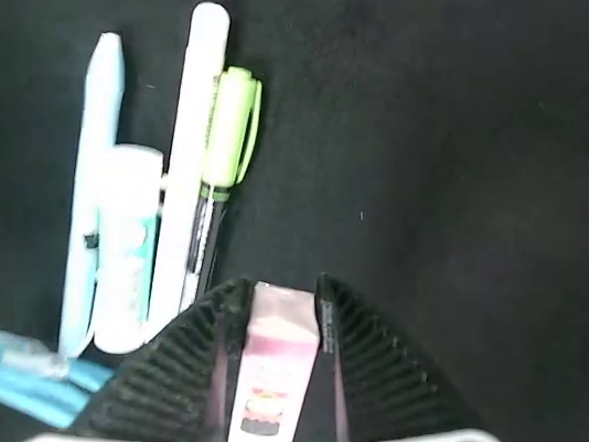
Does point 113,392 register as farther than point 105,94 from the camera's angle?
No

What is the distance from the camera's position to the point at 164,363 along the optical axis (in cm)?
9.9

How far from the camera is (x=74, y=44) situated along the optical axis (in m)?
0.180

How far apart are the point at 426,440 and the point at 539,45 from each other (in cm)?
14.6

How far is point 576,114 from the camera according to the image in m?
0.179

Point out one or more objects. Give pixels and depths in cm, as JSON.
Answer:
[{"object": "small pink-and-white block", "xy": [271, 392], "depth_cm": 13.0}]

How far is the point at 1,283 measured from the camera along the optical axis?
215 millimetres

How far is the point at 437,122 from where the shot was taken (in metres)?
0.183

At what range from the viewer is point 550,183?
0.188 m

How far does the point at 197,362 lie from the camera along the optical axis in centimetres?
10.1

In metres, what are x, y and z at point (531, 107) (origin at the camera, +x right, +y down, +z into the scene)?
(0.085, -0.041, 0.179)

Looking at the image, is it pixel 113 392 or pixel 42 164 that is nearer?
pixel 113 392

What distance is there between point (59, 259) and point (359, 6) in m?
0.154

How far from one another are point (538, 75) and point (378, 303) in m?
0.106

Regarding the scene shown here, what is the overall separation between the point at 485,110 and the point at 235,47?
3.64 inches

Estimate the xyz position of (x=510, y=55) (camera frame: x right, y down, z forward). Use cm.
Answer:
(7.5, -5.7, 17.3)

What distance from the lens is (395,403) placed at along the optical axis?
0.090 metres

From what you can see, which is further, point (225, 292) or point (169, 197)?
point (169, 197)
